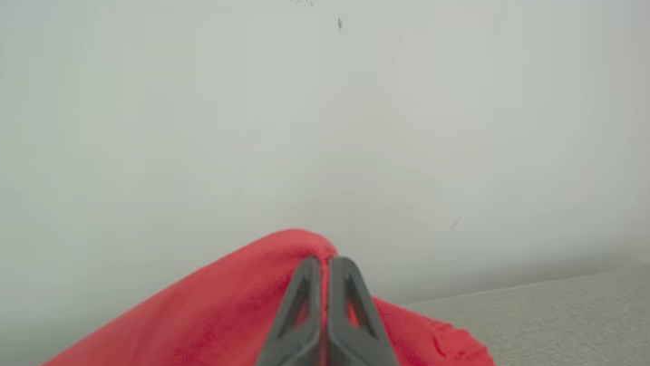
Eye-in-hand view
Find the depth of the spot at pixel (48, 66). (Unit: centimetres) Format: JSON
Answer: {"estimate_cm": 35.7}
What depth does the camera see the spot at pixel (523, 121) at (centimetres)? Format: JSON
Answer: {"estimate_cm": 48.5}
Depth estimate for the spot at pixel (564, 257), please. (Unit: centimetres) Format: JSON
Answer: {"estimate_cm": 62.6}
